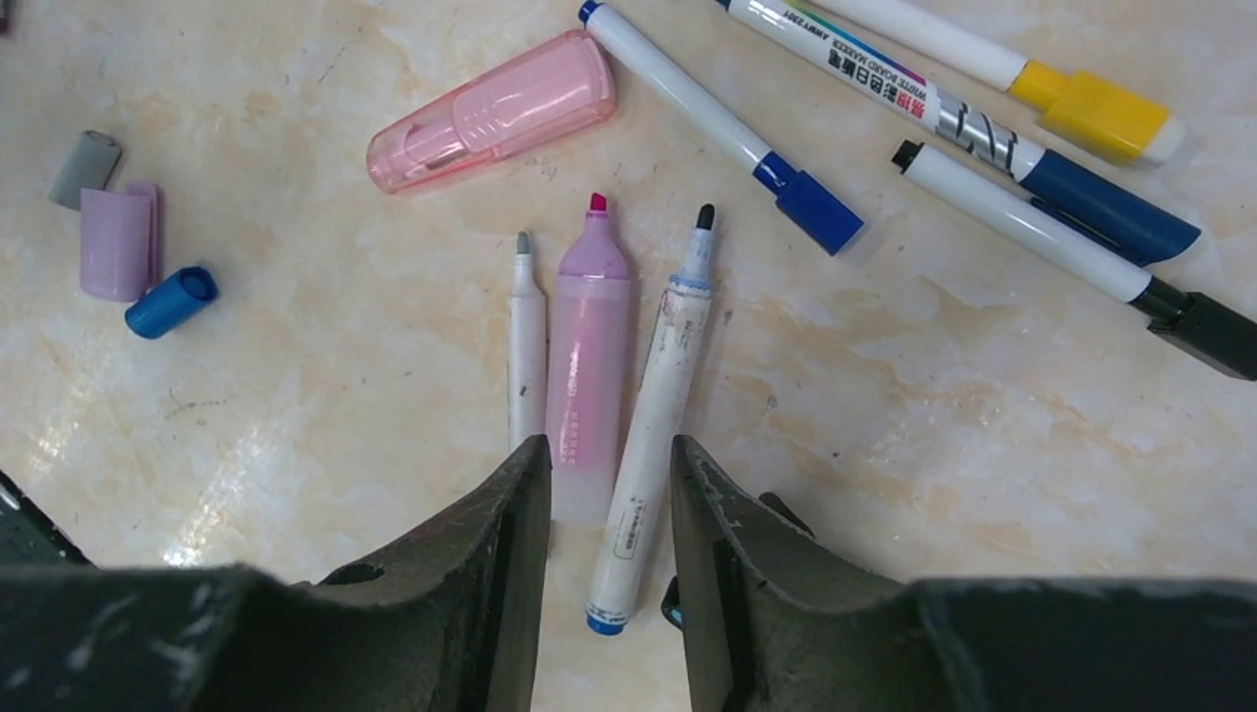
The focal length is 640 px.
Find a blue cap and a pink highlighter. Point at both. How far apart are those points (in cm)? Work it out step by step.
Blue cap: pixel (186, 292), depth ~ 23.0 cm
Pink highlighter: pixel (543, 97), depth ~ 18.9 cm
Offset in the image plane ~ 14.6 cm
Depth offset = 23.0 - 18.9 = 4.1 cm
Distance = sqrt(offset in the image plane**2 + depth offset**2) = sqrt(14.6**2 + 4.1**2) = 15.2 cm
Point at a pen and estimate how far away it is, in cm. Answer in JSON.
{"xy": [810, 203], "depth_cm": 17.6}
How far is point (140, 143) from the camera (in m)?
0.242
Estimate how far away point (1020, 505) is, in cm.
18.5
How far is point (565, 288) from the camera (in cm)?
19.5
